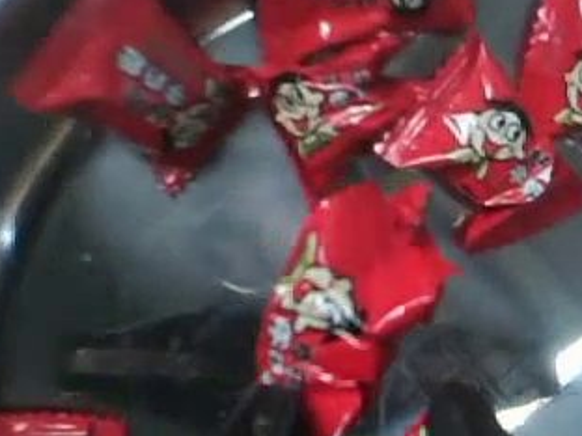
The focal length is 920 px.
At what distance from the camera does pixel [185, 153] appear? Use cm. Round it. 18 centimeters
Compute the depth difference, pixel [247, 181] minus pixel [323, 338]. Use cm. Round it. 7 centimeters
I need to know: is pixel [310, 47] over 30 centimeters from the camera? Nope
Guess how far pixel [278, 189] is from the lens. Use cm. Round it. 18 centimeters
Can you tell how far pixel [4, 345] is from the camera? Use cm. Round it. 18 centimeters
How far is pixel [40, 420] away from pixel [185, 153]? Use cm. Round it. 5 centimeters
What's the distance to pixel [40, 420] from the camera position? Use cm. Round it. 17 centimeters
